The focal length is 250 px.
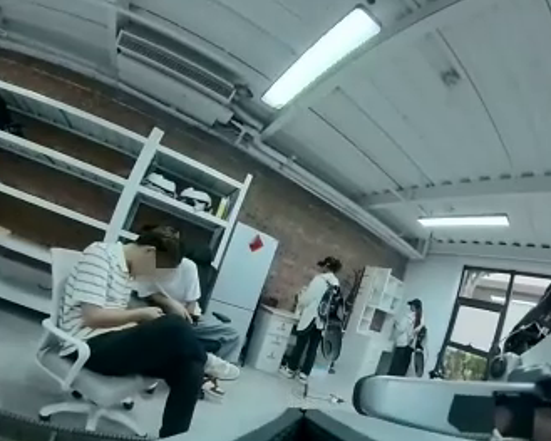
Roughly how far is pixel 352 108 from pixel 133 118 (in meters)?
2.366

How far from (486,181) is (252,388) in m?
3.308

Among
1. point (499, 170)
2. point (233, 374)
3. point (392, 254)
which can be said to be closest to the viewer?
point (233, 374)

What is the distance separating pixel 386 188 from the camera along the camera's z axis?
3.520 meters

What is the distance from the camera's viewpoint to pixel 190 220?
2.832 m

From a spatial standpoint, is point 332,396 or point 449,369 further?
point 449,369

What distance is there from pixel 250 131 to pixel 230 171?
22.30 inches

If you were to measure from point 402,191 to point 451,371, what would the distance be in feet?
10.594

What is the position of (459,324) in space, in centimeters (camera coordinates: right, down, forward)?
(329.0, 170.4, 354.0)

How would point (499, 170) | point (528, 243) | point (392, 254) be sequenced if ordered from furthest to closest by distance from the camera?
point (392, 254) → point (528, 243) → point (499, 170)

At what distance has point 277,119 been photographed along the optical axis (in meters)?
2.757

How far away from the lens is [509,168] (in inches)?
79.38

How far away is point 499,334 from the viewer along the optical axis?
2.908m

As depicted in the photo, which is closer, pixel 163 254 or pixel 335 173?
pixel 163 254

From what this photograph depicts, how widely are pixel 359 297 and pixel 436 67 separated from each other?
3.419m

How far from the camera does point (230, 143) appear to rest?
3172 mm

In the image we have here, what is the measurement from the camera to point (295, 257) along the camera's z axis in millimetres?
3557

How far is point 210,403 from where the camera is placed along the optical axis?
1531 mm

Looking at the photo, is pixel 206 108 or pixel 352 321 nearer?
pixel 206 108

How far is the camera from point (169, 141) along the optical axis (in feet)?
9.663

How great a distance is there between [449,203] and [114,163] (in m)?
4.167

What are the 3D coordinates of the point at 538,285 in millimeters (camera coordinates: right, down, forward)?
(4195, 776, 2743)

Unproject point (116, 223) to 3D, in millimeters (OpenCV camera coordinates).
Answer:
(-1356, -23, 2042)
